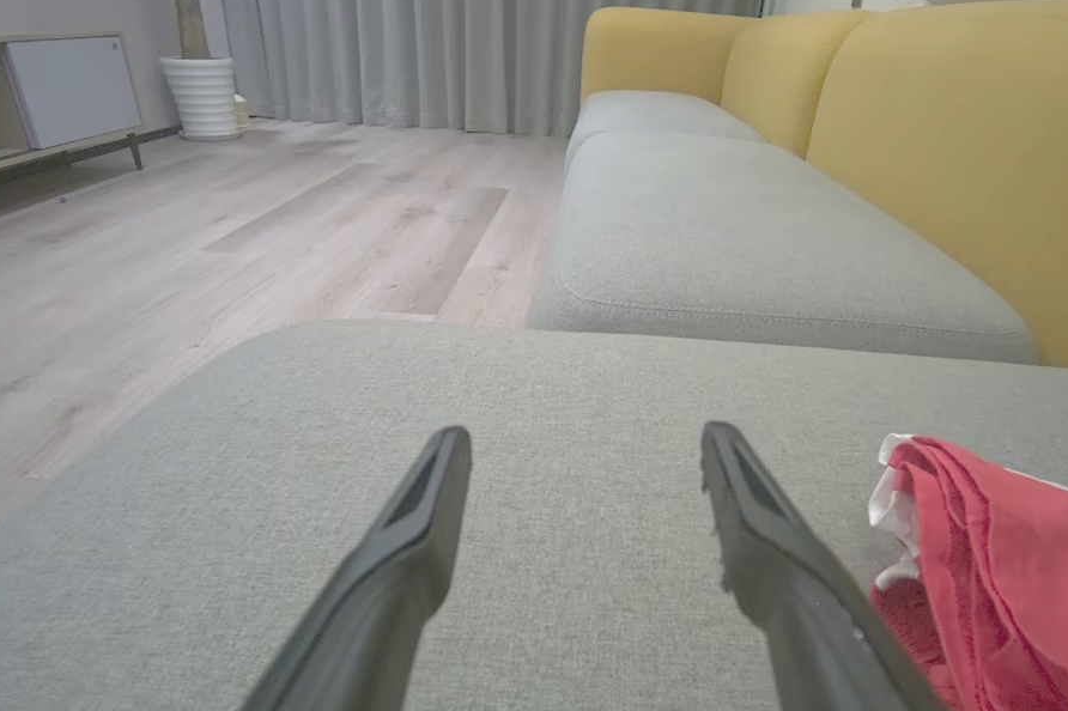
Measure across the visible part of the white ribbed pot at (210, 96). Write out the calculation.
Physical size ≈ 27.6 cm
Edges: (174, 100), (234, 94)
Apparent size = √((234 - 174)² + (100 - 94)²) = 60 px
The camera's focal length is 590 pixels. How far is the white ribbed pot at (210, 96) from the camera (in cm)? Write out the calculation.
Depth = focal length × physical size / apparent size = 590 × 27.6 / 60 = 271.4 cm
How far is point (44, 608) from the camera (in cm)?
22.8
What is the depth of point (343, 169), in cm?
251.8
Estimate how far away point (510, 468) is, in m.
0.30
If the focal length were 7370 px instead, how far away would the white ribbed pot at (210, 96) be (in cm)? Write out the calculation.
Depth = focal length × physical size / apparent size = 7370 × 27.6 / 60 = 3390.2 cm
